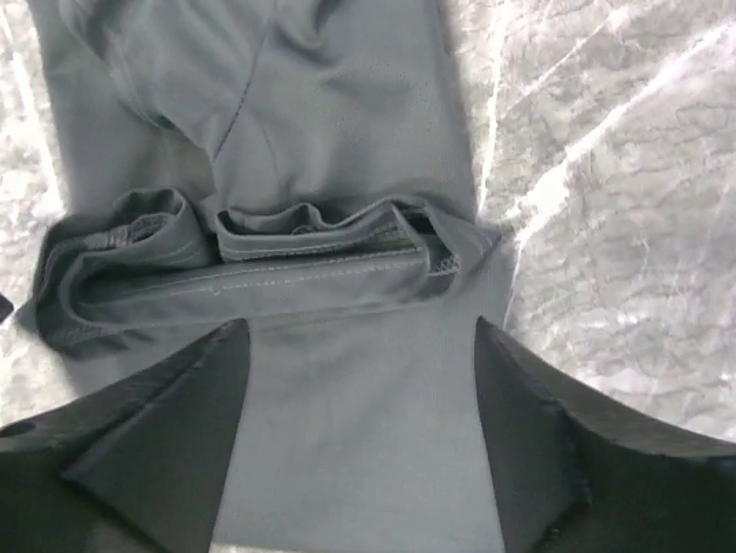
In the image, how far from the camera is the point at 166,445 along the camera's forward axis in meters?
0.093

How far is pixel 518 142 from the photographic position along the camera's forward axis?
216mm

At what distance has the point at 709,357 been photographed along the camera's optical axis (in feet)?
0.682

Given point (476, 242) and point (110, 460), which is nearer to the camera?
point (110, 460)

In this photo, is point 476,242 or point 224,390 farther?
point 476,242

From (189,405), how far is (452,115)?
16.5 centimetres

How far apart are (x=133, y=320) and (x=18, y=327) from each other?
0.146m

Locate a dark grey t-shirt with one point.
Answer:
(340,117)

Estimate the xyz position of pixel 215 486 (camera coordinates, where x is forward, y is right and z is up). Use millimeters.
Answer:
(120, -34, -46)

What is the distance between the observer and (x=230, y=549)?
1.026 feet

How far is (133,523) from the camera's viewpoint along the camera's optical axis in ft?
0.267

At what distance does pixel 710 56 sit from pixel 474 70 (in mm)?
85

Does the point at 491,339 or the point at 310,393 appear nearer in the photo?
the point at 491,339

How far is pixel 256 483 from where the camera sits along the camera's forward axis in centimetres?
29.6

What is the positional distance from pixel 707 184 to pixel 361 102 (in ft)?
0.458

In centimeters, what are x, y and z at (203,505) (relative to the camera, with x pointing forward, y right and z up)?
(11.2, -3.4, -4.7)

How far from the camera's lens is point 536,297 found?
226 mm

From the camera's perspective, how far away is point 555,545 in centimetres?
7.9
